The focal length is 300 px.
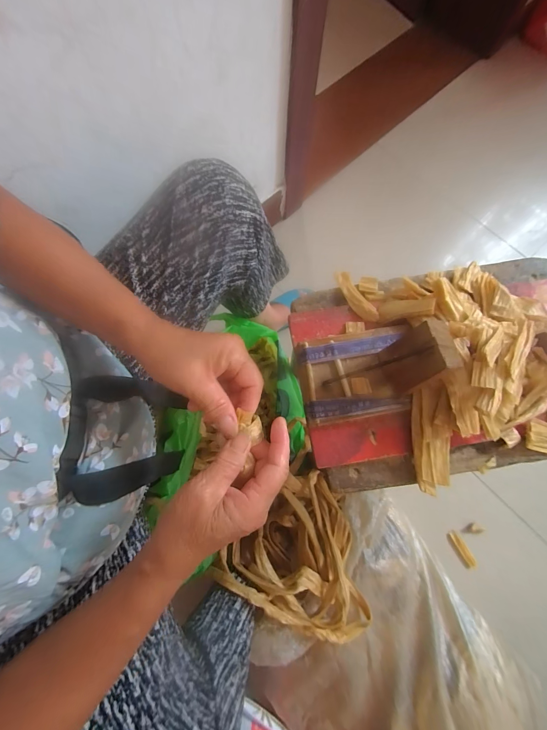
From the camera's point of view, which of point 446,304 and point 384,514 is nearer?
point 446,304

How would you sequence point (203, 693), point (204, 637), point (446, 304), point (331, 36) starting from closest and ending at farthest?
point (446, 304) → point (203, 693) → point (204, 637) → point (331, 36)

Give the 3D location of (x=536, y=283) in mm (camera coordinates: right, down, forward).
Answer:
(310, -96, 348)

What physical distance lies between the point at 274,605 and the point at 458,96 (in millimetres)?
1520

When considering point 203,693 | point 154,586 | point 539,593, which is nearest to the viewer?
point 154,586

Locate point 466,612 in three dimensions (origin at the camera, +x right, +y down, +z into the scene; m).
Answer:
(0.348, 0.444, 0.531)

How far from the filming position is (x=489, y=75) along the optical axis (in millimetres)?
1011

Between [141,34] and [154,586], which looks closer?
[154,586]

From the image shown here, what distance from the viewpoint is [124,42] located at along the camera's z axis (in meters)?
0.344

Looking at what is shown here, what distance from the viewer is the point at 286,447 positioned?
0.242 m

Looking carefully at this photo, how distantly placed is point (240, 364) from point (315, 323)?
0.394 feet

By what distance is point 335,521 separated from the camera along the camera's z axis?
1.676ft

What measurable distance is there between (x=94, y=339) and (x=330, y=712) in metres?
0.699

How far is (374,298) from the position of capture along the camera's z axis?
1.121 ft

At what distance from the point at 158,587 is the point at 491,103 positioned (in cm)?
150.5

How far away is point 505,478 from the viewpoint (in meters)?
0.706

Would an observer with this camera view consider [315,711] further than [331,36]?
No

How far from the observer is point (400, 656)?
48.6cm

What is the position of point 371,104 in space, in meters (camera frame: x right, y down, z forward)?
(0.308, -0.823, 0.935)

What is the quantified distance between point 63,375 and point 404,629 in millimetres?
641

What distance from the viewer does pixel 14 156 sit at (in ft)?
1.146

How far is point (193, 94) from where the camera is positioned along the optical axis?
1.458 ft

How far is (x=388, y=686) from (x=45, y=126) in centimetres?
92.9
